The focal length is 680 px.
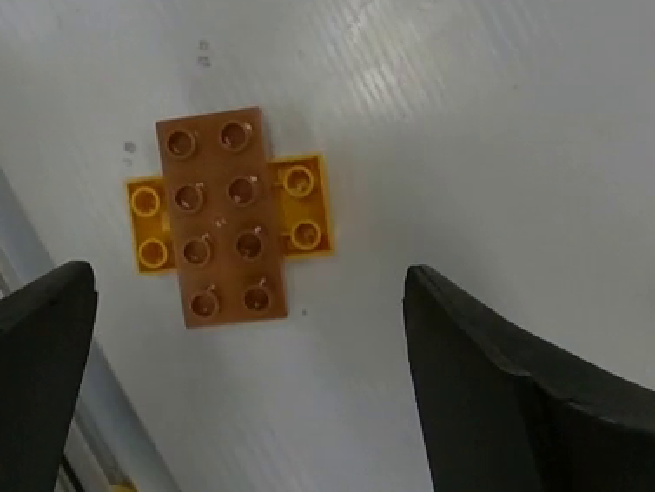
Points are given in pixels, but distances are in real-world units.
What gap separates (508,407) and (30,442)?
7.6 cm

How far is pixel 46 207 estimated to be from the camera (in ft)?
0.76

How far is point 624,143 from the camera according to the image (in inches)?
8.60

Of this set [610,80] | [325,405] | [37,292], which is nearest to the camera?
[37,292]

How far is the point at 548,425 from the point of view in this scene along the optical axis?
0.246 ft

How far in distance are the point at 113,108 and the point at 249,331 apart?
8.9 cm

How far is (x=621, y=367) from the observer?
0.23 metres

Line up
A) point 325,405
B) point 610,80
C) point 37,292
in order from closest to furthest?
point 37,292
point 610,80
point 325,405

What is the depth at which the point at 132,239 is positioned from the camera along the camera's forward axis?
0.21 meters

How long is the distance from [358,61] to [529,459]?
6.41 inches

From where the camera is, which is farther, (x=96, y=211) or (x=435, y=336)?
(x=96, y=211)

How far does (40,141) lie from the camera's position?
22.9 centimetres

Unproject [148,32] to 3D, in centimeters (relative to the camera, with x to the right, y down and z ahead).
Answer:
(-6.0, -7.2, 22.1)

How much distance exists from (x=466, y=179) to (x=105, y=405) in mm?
149

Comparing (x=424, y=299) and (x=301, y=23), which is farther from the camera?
(x=301, y=23)

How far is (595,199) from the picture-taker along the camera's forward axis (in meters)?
0.22

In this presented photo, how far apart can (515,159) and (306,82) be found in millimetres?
71

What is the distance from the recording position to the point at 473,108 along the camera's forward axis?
21.9 centimetres

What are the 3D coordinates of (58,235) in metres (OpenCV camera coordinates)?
(-0.095, -0.004, 0.233)

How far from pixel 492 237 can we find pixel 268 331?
80 millimetres

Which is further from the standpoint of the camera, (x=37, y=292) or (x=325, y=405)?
(x=325, y=405)

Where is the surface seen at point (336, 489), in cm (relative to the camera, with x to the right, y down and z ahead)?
(0.2, 8.3, 24.2)

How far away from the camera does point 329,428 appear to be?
0.24 metres
